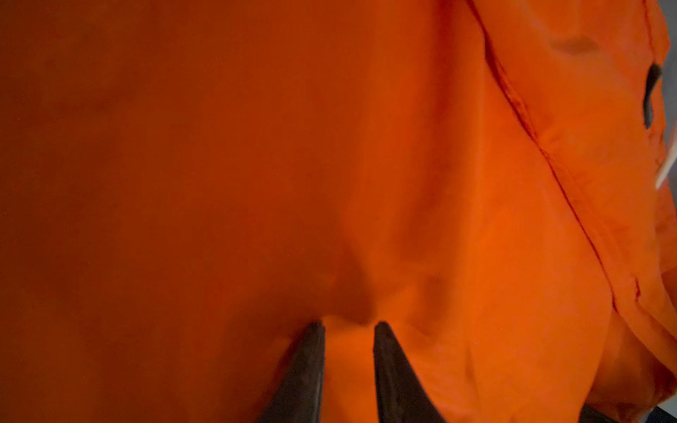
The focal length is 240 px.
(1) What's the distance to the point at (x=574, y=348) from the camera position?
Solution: 16.0 centimetres.
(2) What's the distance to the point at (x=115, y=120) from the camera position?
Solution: 6.3 centimetres.
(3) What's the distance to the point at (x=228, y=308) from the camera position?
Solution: 7.5 centimetres.
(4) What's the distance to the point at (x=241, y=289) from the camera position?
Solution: 7.6 centimetres.
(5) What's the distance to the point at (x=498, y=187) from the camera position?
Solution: 10.5 centimetres.
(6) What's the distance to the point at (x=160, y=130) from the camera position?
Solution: 6.7 centimetres.
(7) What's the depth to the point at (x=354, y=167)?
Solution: 8.3 centimetres.
